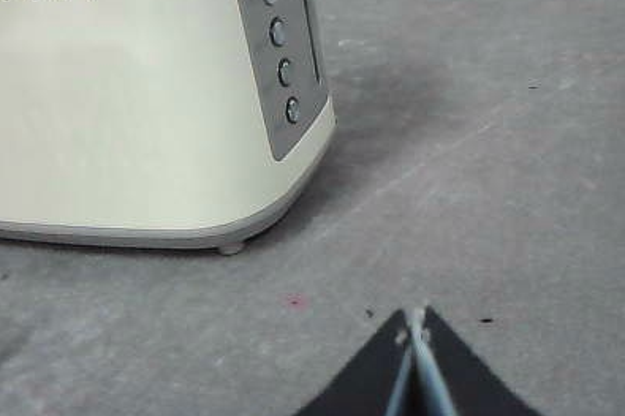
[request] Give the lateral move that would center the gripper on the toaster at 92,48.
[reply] Roughly 13.4 cm left for the toaster at 92,48.
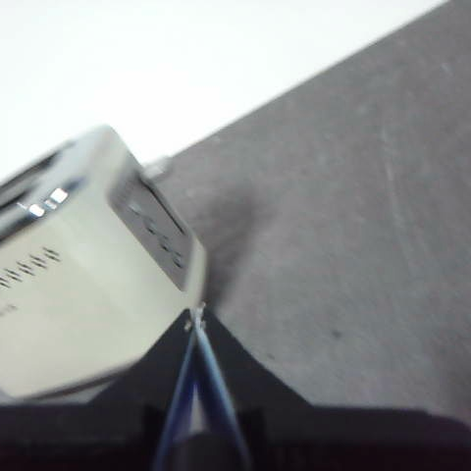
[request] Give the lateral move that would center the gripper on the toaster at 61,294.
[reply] Roughly 10.6 cm left for the toaster at 61,294.
